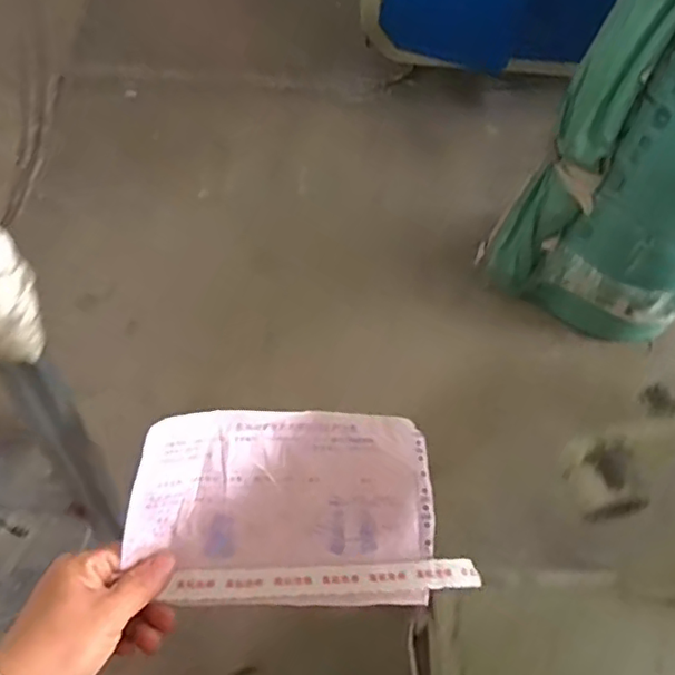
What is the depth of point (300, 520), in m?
0.447
